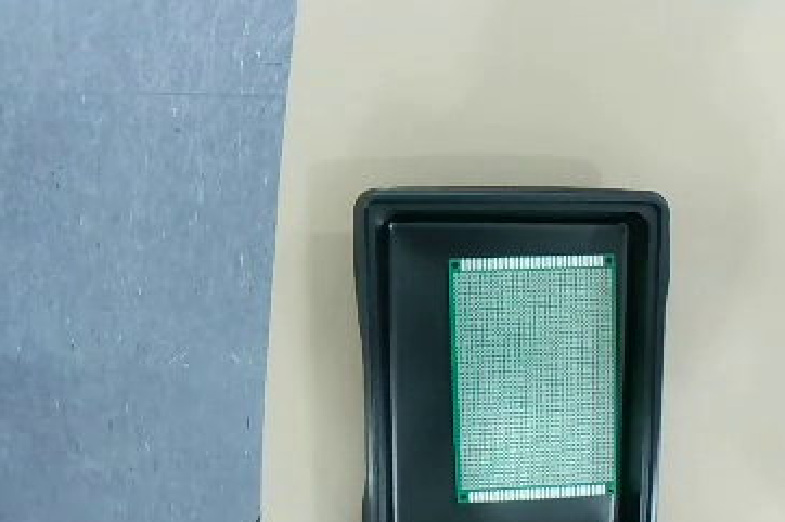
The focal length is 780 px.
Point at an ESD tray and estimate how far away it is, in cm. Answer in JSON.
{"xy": [378, 397], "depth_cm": 33.9}
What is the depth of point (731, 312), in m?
0.375
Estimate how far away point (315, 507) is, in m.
0.380
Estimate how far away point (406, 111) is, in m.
0.356
